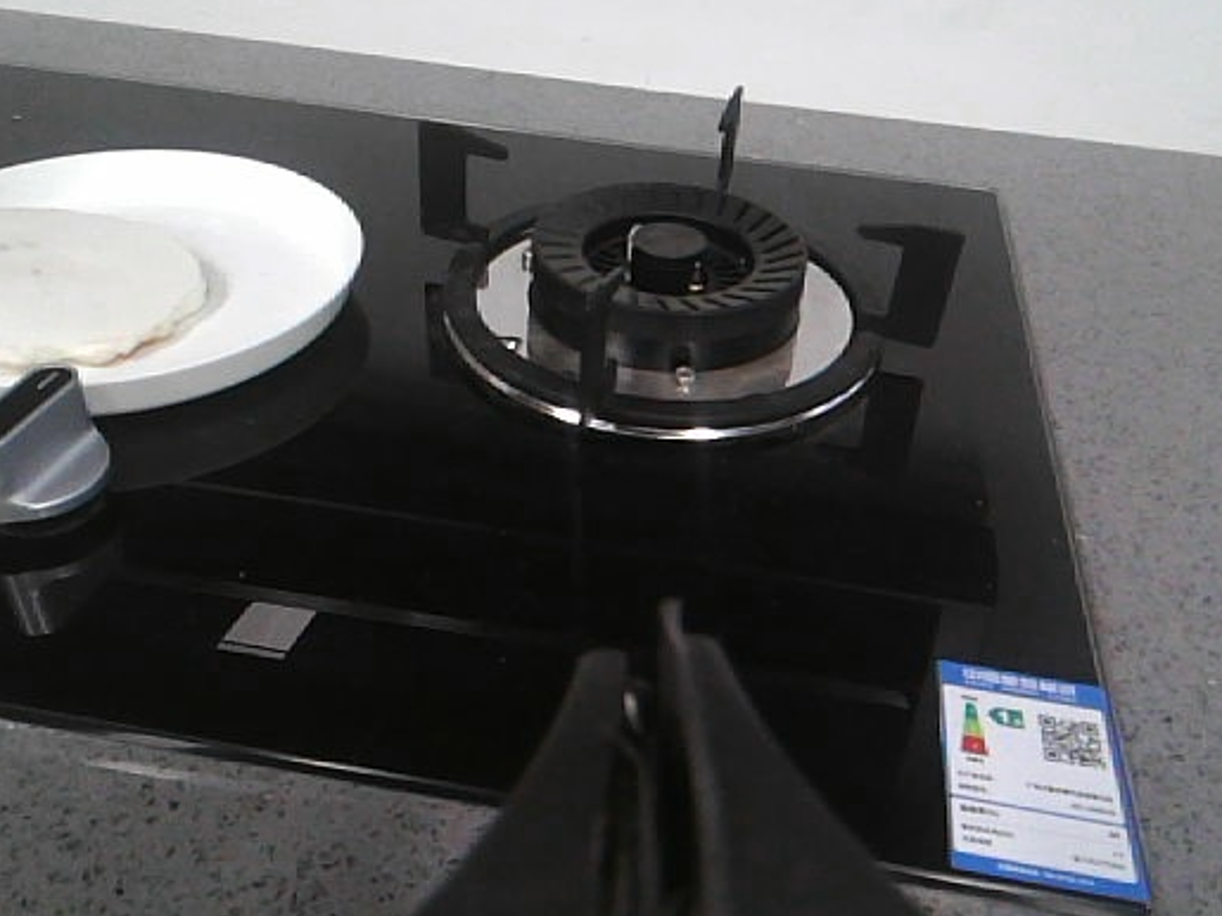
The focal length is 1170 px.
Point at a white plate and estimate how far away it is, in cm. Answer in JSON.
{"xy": [288, 231], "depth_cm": 49.5}
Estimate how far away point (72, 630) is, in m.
0.323
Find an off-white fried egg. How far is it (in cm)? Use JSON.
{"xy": [43, 285], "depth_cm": 42.2}
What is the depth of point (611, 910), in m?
0.071
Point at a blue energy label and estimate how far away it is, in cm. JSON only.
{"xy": [1035, 777], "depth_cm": 30.3}
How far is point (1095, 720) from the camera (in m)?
0.320
